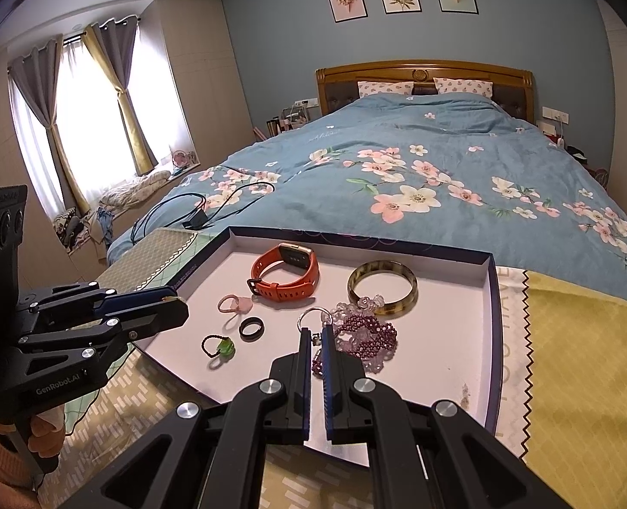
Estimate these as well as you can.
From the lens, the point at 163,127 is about 2.12m away.
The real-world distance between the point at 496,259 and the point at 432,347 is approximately 0.25m.
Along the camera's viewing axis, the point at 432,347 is 0.17m out.
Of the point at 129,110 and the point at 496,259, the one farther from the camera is the point at 129,110.
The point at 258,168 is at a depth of 1.04m.
